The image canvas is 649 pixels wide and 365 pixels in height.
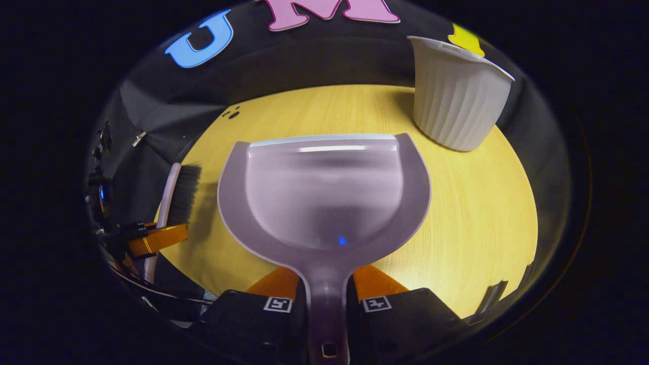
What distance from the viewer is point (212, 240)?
0.741ft

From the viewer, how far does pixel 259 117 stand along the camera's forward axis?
0.397m

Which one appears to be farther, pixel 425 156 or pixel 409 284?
pixel 425 156

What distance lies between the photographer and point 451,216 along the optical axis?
6.65 inches

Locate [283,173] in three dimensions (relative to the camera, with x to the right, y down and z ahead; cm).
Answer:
(-4.6, -1.7, 17.5)

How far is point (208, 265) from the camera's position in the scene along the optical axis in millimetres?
201

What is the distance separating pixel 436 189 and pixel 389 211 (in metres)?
0.109

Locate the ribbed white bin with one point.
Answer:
(456, 96)

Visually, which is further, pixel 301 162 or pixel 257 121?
pixel 257 121

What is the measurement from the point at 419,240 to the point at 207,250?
340 mm

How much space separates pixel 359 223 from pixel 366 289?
0.080 meters

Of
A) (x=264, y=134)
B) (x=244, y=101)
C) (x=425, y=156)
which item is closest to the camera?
(x=425, y=156)

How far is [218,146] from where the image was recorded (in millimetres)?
370

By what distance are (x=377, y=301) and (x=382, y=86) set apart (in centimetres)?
55.1

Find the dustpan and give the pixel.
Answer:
(324, 195)

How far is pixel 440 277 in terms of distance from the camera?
0.430 ft

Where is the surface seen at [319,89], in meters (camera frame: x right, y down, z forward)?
(-0.019, -0.344, 0.426)

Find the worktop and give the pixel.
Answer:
[471, 213]

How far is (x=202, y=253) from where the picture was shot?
0.215 meters

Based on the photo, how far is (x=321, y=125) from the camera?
0.319 metres
